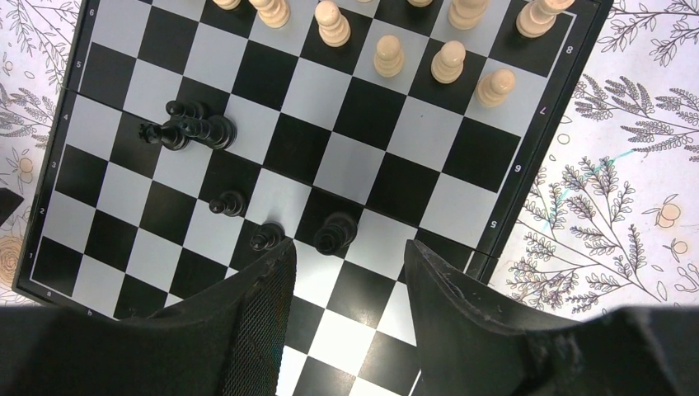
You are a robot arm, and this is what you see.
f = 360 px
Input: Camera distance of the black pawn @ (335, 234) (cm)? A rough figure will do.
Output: 19 centimeters.
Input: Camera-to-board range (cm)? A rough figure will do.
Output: 19 centimeters.
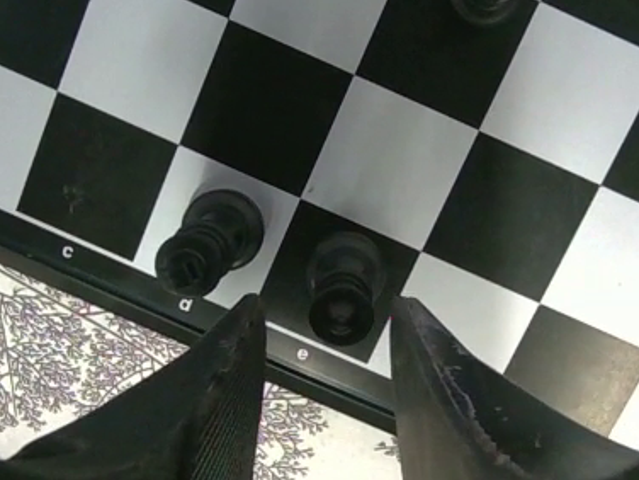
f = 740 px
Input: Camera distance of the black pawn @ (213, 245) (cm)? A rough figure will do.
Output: 15 centimeters.
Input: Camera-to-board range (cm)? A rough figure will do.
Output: 17 centimeters.
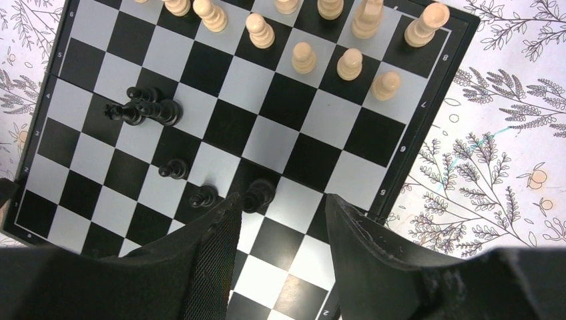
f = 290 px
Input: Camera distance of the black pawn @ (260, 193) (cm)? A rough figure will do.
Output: 20 centimeters.
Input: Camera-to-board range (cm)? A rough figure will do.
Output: 20 centimeters.
